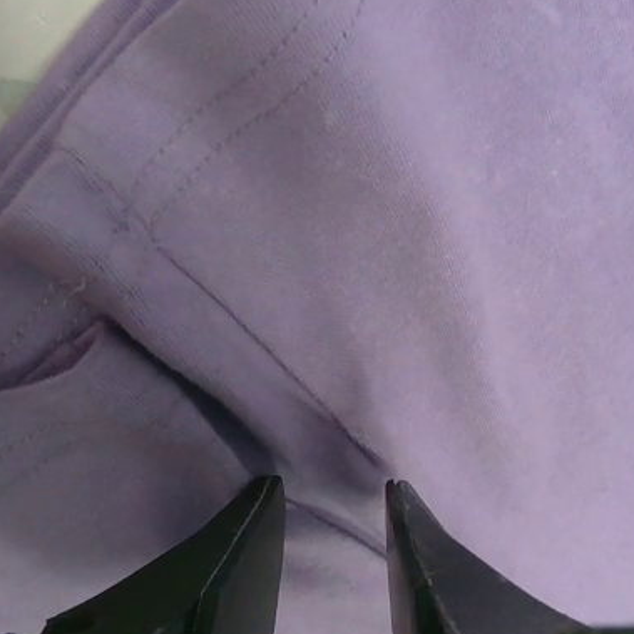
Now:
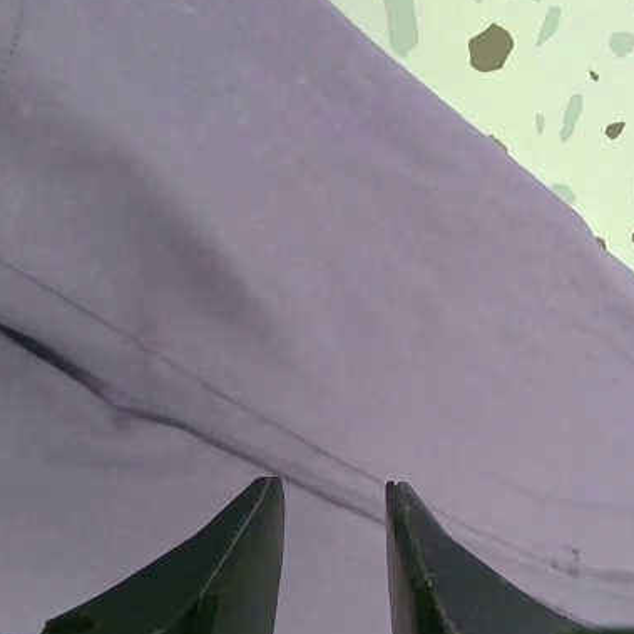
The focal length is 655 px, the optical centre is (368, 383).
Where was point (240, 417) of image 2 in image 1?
hidden
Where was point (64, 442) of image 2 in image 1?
hidden
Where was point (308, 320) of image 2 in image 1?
[532, 427]
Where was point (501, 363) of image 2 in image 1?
out of view
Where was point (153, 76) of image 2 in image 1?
[475, 93]
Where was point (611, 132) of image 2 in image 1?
out of view
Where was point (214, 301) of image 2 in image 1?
[442, 390]
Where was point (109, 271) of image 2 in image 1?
[337, 332]
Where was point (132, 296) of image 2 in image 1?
[353, 368]
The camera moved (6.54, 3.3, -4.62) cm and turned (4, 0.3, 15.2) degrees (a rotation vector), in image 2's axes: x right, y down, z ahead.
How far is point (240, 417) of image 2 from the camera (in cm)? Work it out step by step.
In image 1: hidden, so can't triangulate
Depth by eye ≈ 21.4 cm
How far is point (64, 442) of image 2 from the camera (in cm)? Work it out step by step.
In image 1: hidden, so can't triangulate
Depth by eye ≈ 18.9 cm
